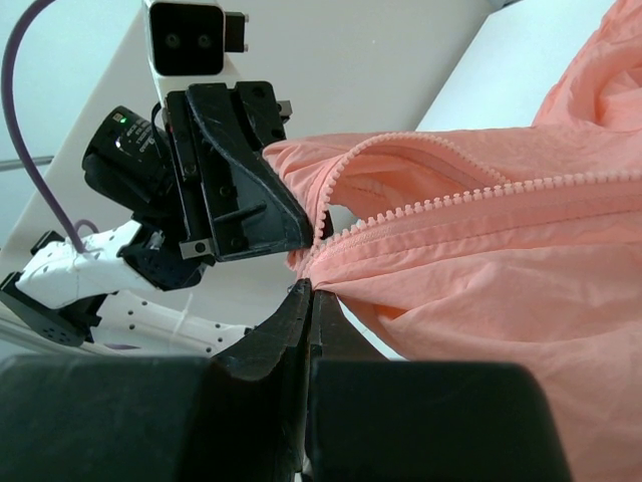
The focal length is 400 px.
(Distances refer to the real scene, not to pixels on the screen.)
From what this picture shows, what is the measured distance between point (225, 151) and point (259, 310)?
2.319 ft

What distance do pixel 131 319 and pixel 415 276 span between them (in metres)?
0.46

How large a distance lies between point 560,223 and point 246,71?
2.294ft

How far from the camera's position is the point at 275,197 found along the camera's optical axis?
0.603ft

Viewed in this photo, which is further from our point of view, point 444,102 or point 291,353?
point 444,102

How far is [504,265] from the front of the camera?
158 mm

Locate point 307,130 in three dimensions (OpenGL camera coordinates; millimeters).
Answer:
(-45, 217, -790)

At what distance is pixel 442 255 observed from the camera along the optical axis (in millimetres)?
154

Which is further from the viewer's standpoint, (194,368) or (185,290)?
(185,290)

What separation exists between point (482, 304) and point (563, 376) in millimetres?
41

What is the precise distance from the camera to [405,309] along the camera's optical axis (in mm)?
151

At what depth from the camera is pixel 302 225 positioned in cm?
17.1

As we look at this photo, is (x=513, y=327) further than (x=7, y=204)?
No

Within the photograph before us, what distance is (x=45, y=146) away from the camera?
3.844ft

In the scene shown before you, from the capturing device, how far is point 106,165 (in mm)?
290

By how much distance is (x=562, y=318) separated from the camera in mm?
161

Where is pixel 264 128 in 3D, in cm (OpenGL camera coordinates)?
(-3.7, 6.2, -22.2)

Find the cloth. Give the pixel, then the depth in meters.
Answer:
[482, 301], 0.154 meters
